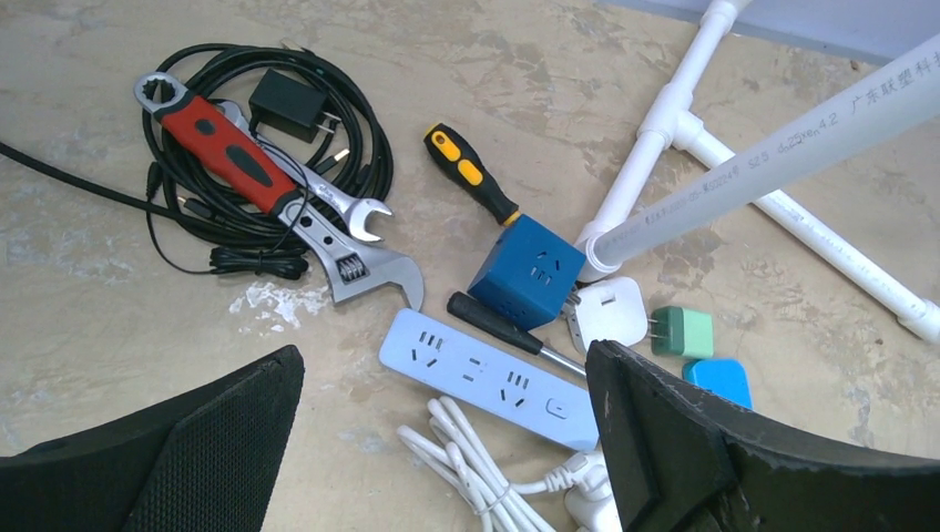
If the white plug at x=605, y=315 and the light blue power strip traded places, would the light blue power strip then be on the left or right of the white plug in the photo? Right.
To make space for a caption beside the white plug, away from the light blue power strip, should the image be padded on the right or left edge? Right.
